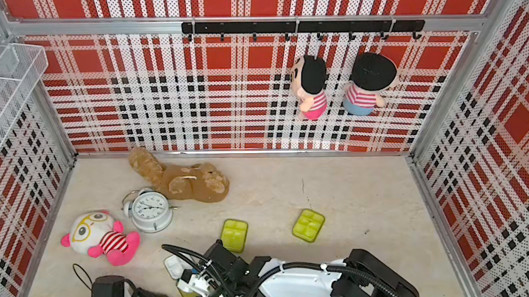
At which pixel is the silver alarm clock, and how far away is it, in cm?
(149, 210), 104.5 cm
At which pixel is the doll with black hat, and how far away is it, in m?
(372, 73), 0.946 m
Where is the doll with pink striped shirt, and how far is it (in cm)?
(309, 81), 97.3 cm
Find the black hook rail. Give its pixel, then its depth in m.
(414, 26), 0.902 m
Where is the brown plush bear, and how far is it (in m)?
(201, 182), 1.035 m
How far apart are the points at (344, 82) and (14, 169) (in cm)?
95.6
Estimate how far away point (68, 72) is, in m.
1.036
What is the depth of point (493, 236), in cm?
92.6
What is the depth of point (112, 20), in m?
0.919
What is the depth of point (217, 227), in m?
1.051
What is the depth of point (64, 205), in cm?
111.8
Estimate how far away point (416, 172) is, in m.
1.234
